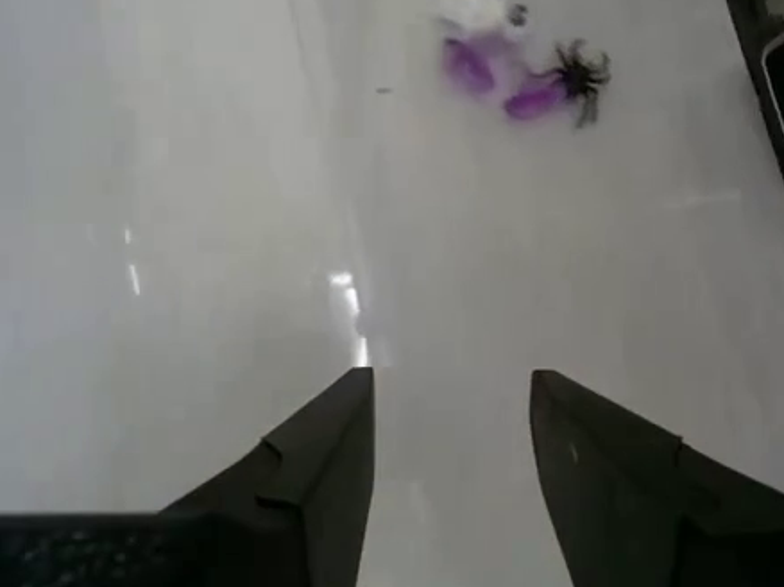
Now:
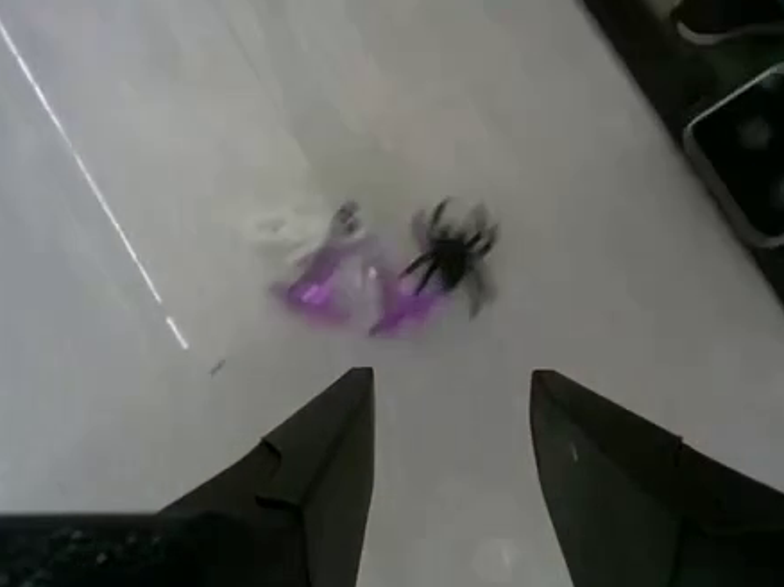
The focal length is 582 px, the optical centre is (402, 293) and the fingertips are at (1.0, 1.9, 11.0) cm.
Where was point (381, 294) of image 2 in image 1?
[520, 80]
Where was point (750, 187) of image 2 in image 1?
out of view
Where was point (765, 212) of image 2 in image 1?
out of view
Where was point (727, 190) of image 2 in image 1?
[777, 108]
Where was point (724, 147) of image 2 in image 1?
out of view
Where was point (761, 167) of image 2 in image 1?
out of view
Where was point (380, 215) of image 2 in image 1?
[539, 23]
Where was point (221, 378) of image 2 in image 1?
[385, 103]
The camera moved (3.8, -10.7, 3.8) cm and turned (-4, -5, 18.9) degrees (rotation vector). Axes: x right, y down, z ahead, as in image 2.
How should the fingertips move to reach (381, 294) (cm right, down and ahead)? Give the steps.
Match in image 1: (520, 80)
Lens distortion: small
Corrected for the turn = (520, 80) rotated by (4, 5, -18.9) degrees = (491, -8)
Disparity in y = -8 - 294 = -302 px
Pixels from centre = -8 - 293 = -301 px
Depth = (focal length × move down - pixels from centre × move ahead) / disparity = (582 × (-10.7) - (-301) × 3.8) / (-302) = (-6227.4 - (-1143.8)) / (-302) = -5083.6 / (-302) = 16.8 cm
Right of the camera = (x - centre x) × depth / focal length = (381 - 402) × 16.8 / 582 = -0.6 cm
Down from the camera = (y - centre y) × depth / focal length = (294 - 293) × 16.8 / 582 = 0.0 cm
From the fingertips = (right, down, depth) - fingertips = (-0.6, 0.0, 16.8) - (1.0, 1.9, 11.0) = (-1.6, -1.9, 5.8) cm
Between the fingers? no
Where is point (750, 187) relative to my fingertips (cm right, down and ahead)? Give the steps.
Match in image 1: out of view, so can't triangulate
Estimated depth ≈ 16.0 cm
Right of the camera ≈ 9.7 cm
Down from the camera ≈ -3.0 cm
From the fingertips = (right, down, depth) - fingertips = (9.7, -3.0, 16.0) - (1.0, 1.9, 11.0) = (8.7, -4.9, 5.0) cm
Between the fingers? no
